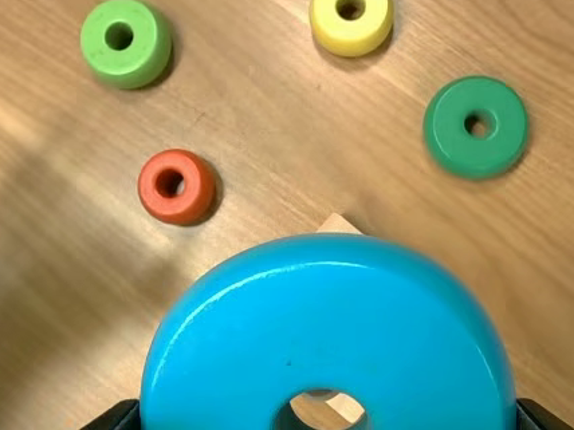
farther from viewpoint the spot at column 7, row 319 vs the spot at column 441, row 127	spot at column 7, row 319
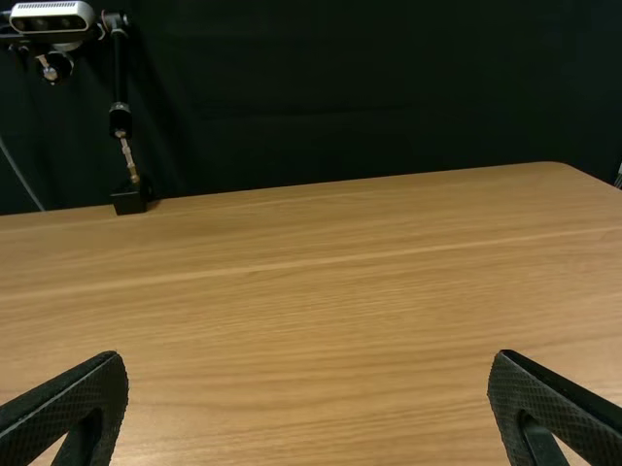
farther from viewpoint the spot at column 23, row 199 vs the spot at column 267, row 301	spot at column 23, row 199
